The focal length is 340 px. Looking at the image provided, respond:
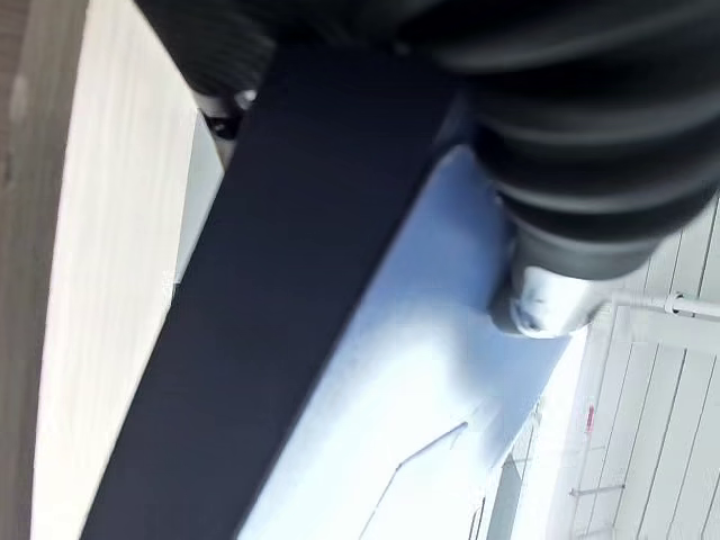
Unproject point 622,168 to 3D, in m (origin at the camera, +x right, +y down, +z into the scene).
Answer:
(0.029, -0.013, 0.039)

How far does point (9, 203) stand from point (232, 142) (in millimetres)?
95

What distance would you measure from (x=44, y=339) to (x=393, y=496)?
159mm

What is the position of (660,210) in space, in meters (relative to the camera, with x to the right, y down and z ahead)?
(0.034, -0.008, 0.039)

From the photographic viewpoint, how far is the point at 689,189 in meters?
0.04

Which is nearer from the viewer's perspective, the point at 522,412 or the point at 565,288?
the point at 565,288

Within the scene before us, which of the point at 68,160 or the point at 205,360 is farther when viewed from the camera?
the point at 68,160

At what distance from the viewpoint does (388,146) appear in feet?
0.15

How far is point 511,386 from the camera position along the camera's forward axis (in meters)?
0.10

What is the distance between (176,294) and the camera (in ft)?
0.23

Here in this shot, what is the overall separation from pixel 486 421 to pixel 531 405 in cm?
2.5

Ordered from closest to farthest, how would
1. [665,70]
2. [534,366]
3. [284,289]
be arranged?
[665,70], [284,289], [534,366]

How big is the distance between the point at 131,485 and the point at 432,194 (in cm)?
8.7

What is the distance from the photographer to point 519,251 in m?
0.06

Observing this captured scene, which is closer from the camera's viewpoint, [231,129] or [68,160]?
[231,129]

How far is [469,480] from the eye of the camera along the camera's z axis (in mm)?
115

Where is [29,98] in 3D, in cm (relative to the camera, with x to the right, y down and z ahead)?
(-10.6, -5.7, 10.5)

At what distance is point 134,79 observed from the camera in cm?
18.9

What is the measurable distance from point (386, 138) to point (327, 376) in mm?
35

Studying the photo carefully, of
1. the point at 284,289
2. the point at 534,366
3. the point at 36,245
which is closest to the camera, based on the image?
the point at 284,289

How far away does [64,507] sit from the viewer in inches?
7.20

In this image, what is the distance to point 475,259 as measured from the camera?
0.06 m

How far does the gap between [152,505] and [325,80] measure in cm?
8.3
